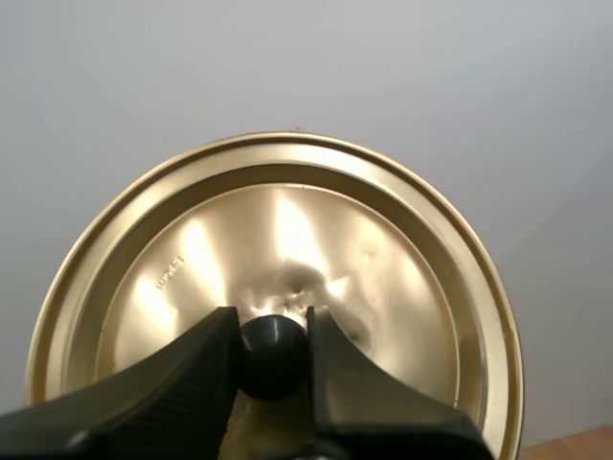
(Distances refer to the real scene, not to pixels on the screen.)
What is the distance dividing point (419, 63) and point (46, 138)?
0.389 meters

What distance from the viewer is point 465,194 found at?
0.458 m

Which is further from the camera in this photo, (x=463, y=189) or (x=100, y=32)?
(x=463, y=189)

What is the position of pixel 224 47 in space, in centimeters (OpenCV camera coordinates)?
(-8.7, -17.9, 36.4)

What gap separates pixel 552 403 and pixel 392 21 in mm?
594

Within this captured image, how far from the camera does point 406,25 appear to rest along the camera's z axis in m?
0.393

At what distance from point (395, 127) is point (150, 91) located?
0.259m

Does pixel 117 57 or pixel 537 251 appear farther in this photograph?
pixel 537 251

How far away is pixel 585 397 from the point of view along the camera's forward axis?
575mm

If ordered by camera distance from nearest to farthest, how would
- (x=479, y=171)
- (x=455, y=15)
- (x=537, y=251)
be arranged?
(x=455, y=15), (x=479, y=171), (x=537, y=251)

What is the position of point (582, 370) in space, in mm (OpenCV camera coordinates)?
(411, 215, 562)

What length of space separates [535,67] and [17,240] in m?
0.600

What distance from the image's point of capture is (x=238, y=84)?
376mm

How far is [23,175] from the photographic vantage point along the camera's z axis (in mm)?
361

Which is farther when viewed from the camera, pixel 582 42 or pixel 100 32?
pixel 582 42

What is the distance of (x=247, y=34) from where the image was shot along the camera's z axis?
0.365 metres

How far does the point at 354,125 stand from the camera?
0.411 meters

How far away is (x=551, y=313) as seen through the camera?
0.530 m

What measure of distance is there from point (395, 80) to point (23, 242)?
0.427 meters

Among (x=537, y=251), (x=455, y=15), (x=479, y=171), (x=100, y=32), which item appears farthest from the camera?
(x=537, y=251)

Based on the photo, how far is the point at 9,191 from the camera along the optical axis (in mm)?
363

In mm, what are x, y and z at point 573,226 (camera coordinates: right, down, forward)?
(353, -3, 501)

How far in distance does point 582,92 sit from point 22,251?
660mm
